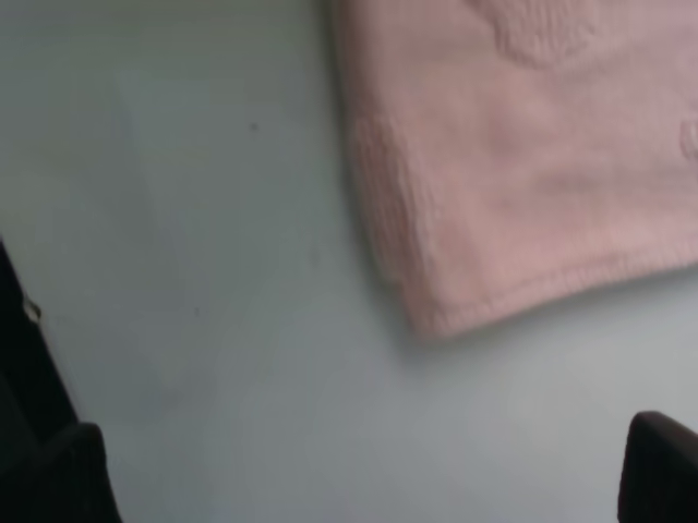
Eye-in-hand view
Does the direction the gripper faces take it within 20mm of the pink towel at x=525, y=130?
nope

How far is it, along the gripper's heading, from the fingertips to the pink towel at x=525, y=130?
Roughly 2in ahead of the tips.

